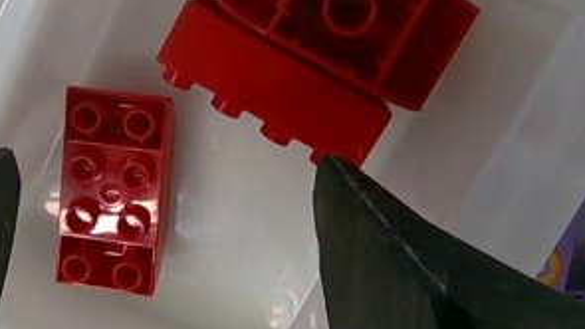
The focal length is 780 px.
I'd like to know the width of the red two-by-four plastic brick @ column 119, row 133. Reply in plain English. About 3.2 cm across.
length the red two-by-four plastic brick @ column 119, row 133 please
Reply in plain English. Approximately 6.1 cm.
